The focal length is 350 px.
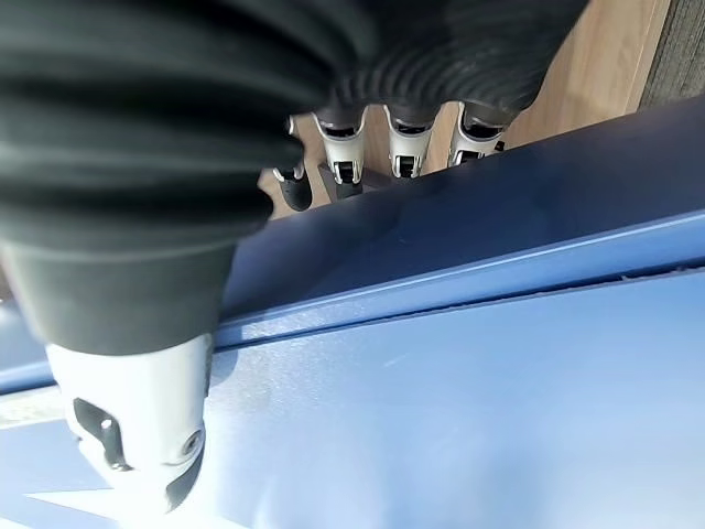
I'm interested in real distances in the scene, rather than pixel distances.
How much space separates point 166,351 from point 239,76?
49mm

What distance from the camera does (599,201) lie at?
0.07 m

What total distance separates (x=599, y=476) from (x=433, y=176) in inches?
4.07

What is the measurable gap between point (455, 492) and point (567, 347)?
0.260ft

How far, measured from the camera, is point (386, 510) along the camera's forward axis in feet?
0.47

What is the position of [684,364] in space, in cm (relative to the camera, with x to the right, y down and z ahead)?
(7.0, 1.6, 6.9)

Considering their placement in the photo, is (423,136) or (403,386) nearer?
(403,386)

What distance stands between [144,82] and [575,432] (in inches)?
4.67

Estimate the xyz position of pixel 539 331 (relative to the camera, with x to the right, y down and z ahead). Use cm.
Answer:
(4.3, 1.0, 7.3)

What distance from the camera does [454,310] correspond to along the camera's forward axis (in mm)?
74

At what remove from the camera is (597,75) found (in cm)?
59.3

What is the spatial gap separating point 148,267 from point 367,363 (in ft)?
0.17

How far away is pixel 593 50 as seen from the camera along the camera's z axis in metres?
0.57

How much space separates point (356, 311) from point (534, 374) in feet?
0.14

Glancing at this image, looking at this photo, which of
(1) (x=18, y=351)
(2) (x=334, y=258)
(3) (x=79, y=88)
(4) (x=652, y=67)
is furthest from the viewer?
(4) (x=652, y=67)

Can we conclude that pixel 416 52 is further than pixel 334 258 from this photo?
No

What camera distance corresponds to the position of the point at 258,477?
0.436ft

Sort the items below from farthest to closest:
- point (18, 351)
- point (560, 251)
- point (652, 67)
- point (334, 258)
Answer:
point (652, 67)
point (18, 351)
point (334, 258)
point (560, 251)

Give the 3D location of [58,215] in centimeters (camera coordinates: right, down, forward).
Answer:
(-3.7, -0.9, 4.6)

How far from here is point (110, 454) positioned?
0.08 m

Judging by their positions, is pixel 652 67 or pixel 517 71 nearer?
pixel 517 71

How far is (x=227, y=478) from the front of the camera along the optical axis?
0.14 meters

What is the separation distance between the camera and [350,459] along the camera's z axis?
0.12m
